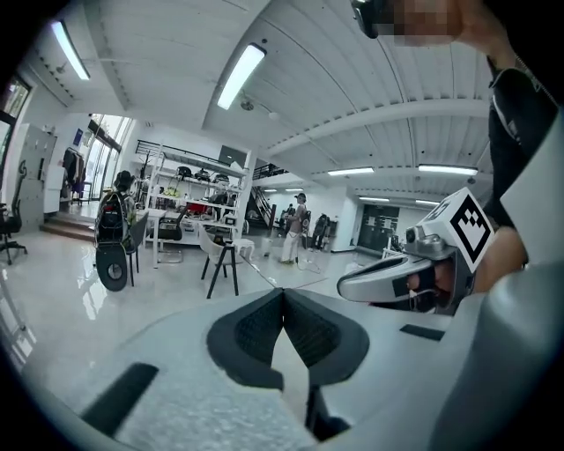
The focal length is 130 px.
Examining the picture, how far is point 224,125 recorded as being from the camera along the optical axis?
2573 mm

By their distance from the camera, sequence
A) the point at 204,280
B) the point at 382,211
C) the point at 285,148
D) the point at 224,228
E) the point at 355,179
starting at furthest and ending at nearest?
the point at 382,211, the point at 355,179, the point at 224,228, the point at 285,148, the point at 204,280

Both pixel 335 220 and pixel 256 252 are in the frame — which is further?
pixel 335 220

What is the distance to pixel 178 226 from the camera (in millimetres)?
1824

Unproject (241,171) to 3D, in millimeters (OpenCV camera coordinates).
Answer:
(-915, -1169, 2806)

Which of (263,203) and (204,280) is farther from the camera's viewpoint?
(263,203)

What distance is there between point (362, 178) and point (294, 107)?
11.336ft

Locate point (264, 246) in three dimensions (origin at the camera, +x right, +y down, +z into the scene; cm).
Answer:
(-42.0, 57.0, 323.9)

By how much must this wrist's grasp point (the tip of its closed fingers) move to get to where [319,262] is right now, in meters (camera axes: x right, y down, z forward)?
(1.042, 1.034, 3.447)

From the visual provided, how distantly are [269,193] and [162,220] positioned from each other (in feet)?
15.69

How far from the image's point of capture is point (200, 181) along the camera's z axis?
7.652ft

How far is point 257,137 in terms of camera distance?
3.03m

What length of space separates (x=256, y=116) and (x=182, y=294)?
10.375ft

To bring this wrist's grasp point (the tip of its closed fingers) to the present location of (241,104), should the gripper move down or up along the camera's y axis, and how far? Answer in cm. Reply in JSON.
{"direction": "up", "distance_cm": 178.2}

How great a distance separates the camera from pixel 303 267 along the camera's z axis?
290.7cm

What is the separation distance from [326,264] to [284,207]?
3182mm

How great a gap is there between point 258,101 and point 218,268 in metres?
2.54

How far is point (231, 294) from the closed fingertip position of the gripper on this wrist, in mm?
1682

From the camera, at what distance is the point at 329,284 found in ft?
7.22

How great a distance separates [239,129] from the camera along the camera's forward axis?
8.963ft

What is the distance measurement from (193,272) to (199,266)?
243 millimetres

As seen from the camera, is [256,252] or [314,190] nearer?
[256,252]

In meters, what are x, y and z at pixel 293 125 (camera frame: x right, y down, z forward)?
(0.243, -1.966, 2.314)

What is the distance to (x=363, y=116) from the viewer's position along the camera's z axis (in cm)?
149.6

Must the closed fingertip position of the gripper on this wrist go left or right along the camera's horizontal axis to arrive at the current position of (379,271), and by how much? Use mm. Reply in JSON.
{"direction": "right", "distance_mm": 95}

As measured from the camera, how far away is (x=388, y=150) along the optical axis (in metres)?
2.20

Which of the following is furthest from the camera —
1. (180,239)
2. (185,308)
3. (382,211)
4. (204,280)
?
(382,211)
